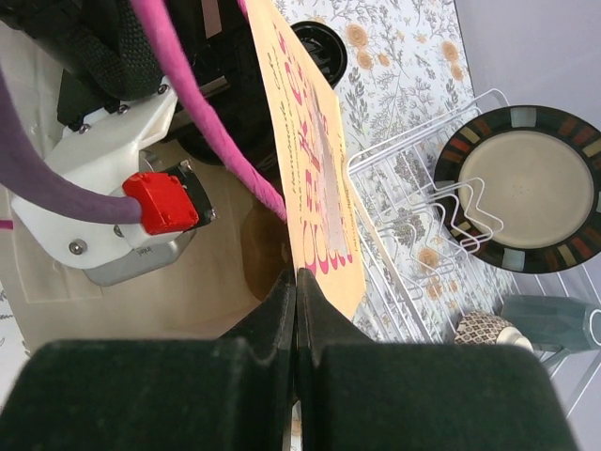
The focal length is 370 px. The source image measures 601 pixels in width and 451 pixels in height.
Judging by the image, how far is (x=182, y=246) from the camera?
0.141 m

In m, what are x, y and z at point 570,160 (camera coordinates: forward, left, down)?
(0.421, -0.311, -0.080)

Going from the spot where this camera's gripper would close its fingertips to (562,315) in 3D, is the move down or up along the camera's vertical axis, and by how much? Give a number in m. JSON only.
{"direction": "down", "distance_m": 0.098}

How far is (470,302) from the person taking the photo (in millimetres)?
567

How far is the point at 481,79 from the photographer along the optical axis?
0.668 metres

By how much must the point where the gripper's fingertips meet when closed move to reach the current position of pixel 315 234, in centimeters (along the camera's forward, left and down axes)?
(0.8, -0.8, -1.7)

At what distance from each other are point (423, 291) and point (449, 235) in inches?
4.13

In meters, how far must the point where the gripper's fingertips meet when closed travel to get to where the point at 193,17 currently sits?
0.121

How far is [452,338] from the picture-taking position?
0.538 meters

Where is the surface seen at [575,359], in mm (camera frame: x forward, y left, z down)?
(560, -421, 199)

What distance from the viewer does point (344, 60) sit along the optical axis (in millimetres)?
469

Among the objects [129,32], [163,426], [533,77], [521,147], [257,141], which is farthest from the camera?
[533,77]

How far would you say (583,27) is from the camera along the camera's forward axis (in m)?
0.529

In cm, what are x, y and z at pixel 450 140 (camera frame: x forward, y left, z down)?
(50.2, -20.4, -12.2)

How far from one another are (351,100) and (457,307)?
13.65 inches

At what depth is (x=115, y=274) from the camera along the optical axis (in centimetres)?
14.1

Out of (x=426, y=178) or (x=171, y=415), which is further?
(x=426, y=178)

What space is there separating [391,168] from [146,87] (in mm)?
444

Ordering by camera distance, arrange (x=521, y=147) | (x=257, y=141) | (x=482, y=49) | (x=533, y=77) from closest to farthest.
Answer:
(x=257, y=141)
(x=521, y=147)
(x=533, y=77)
(x=482, y=49)

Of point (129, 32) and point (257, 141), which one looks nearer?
point (129, 32)

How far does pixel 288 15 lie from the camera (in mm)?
512

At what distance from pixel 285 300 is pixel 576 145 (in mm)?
451

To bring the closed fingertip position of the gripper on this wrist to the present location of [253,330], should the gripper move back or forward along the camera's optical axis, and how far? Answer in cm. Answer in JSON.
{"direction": "back", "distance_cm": 6.4}

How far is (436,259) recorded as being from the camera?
0.551 meters

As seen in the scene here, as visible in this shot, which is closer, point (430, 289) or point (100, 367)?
point (100, 367)

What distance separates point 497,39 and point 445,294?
45.8 cm

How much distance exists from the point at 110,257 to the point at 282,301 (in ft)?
0.232
